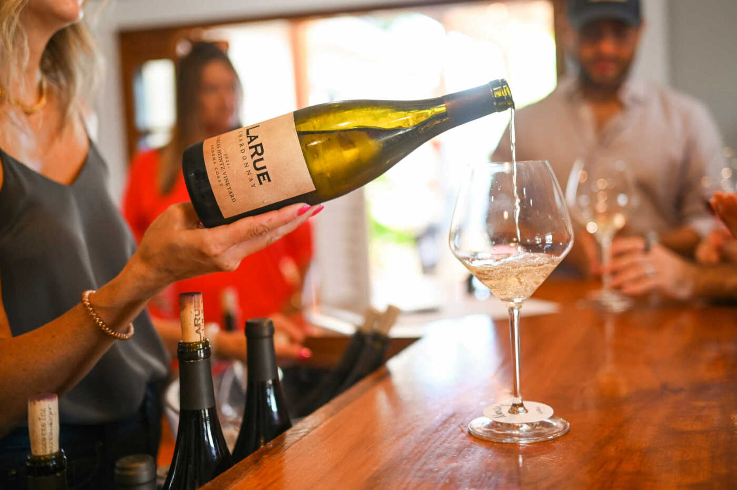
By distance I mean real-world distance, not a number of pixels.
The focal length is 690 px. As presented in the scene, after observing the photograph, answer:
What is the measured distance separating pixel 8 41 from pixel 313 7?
4103 millimetres

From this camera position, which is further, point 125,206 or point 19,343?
point 125,206

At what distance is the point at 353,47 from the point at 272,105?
0.82 meters

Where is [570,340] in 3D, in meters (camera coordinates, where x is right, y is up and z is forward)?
(0.32, -0.15, 1.07)

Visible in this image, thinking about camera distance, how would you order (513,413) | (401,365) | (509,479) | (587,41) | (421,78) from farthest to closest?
(421,78)
(587,41)
(401,365)
(513,413)
(509,479)

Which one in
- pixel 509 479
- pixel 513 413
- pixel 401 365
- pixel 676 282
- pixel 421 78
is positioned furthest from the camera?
pixel 421 78

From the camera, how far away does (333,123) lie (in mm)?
791

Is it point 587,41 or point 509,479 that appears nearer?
point 509,479

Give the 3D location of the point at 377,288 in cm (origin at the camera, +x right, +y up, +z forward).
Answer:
(2, -12, 190)

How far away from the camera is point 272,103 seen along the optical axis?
5367 millimetres

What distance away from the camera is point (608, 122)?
244 centimetres

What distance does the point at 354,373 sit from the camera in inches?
37.8

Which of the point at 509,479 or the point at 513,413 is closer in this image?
the point at 509,479

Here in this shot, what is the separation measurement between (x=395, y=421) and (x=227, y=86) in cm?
185

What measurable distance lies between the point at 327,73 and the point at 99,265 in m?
4.48

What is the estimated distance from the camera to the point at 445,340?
112 cm

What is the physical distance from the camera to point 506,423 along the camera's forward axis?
673mm

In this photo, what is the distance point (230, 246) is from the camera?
0.69 metres

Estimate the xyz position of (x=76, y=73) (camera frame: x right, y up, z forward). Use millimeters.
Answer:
(-460, 269, 1079)

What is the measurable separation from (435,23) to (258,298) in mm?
3545

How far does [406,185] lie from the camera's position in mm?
6133

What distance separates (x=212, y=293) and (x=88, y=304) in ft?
4.93

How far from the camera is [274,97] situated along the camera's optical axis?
17.6 ft
